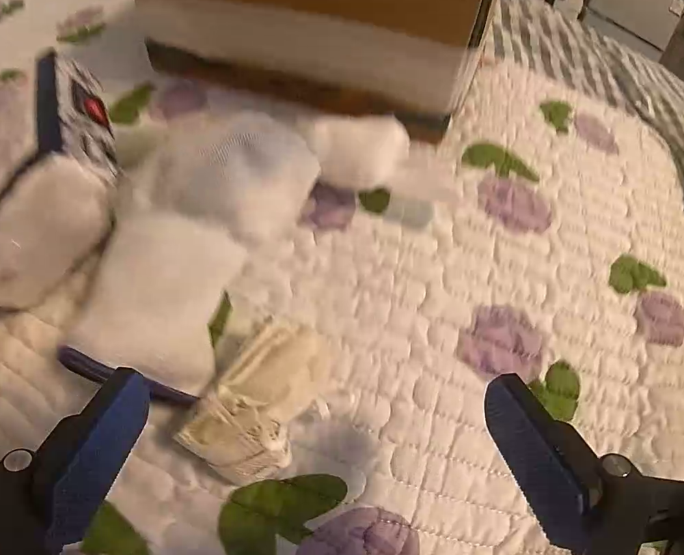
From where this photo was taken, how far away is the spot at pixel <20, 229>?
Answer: Around 12.2 cm.
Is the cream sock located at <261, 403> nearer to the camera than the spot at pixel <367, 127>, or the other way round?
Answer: The cream sock located at <261, 403>.
